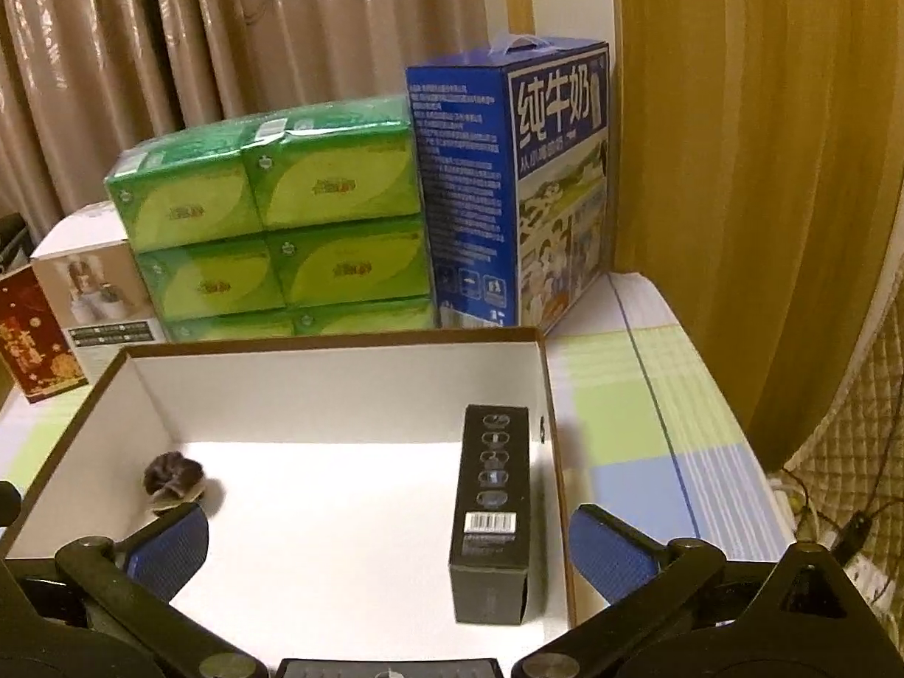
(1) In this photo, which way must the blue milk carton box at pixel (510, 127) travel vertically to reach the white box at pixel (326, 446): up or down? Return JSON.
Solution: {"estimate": "down"}
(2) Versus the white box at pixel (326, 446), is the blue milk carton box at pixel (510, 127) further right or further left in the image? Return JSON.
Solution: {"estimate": "right"}
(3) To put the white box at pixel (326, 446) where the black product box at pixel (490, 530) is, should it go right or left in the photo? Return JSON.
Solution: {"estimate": "right"}
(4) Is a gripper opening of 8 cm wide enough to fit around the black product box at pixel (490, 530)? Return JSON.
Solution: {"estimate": true}
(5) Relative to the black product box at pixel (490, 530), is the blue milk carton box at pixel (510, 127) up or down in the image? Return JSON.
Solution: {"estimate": "up"}
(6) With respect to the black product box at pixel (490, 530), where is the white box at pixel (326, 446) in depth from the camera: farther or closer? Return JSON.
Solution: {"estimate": "farther"}
